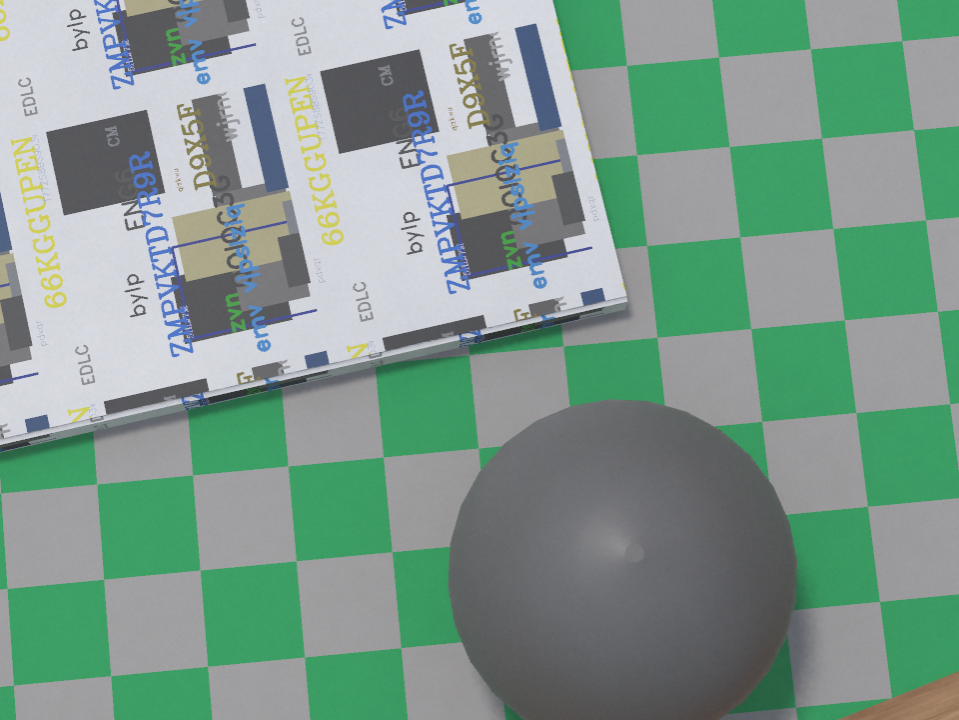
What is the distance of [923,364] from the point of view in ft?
1.86

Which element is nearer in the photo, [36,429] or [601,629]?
[601,629]

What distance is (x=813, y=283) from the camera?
571mm

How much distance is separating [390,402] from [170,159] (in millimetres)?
67

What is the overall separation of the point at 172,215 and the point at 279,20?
0.05 m

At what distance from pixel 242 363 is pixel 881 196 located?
138 millimetres

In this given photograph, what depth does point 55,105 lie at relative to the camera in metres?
0.57

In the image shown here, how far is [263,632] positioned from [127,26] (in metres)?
0.13

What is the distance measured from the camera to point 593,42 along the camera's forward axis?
58.0 cm

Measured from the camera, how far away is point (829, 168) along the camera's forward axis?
57.6 cm

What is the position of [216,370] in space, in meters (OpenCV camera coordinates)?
(-0.053, 0.002, 0.556)

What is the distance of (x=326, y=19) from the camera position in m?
0.57

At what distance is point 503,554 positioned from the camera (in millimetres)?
502

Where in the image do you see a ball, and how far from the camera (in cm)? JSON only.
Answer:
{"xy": [621, 567], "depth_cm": 49.2}

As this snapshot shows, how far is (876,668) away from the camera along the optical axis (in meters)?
0.56

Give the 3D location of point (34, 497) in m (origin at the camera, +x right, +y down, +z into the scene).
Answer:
(-0.091, 0.028, 0.560)

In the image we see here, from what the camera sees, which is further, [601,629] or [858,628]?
[858,628]
